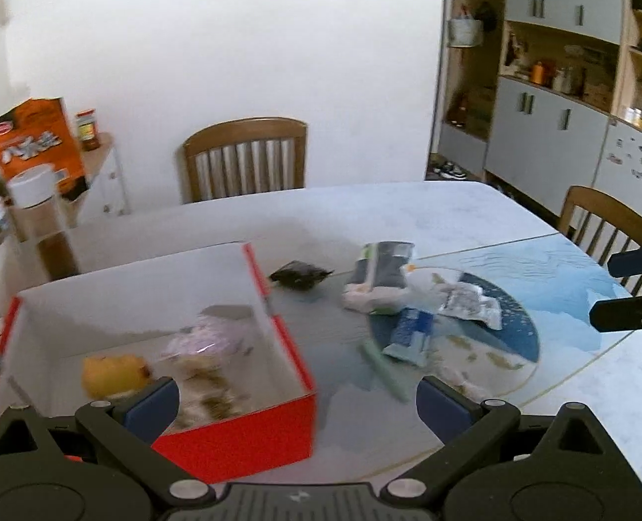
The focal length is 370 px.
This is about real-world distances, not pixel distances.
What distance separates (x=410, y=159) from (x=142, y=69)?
1144mm

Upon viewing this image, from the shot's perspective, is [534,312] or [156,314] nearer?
[156,314]

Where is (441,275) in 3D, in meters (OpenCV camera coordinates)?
(0.187, 0.021, 0.552)

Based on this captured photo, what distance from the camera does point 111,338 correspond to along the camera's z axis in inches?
15.26

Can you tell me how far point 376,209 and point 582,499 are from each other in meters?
0.695

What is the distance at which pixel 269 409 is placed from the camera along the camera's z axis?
0.758ft

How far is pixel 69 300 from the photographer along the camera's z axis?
1.117 feet

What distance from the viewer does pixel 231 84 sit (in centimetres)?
115.8

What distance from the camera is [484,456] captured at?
0.230 ft

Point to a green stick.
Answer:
(383,370)

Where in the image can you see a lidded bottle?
(41, 219)

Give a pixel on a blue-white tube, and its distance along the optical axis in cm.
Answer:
(408,335), 42.3 cm

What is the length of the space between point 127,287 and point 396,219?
495 millimetres

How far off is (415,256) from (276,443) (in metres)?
0.409

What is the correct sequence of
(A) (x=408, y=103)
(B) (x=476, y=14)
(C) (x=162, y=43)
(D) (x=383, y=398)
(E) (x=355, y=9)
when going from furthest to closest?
1. (B) (x=476, y=14)
2. (A) (x=408, y=103)
3. (E) (x=355, y=9)
4. (C) (x=162, y=43)
5. (D) (x=383, y=398)

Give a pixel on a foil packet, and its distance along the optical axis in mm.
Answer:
(470, 303), 475 mm

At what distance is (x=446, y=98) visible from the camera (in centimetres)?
294.3

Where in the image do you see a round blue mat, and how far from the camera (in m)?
(515, 342), 0.436 m

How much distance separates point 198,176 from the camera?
1171mm

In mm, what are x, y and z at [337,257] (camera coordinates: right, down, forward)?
(25, -5, 578)

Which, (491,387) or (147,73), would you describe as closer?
(491,387)

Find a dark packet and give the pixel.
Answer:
(299, 274)

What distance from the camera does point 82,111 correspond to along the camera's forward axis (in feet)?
3.273
